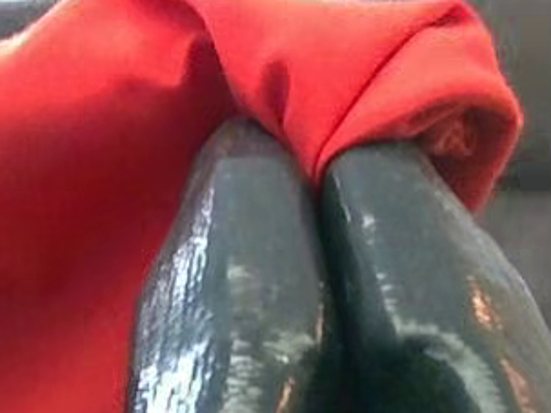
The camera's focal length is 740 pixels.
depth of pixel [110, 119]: 8.7 cm
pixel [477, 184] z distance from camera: 8.6 cm
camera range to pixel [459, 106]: 7.5 cm
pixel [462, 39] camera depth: 7.6 cm
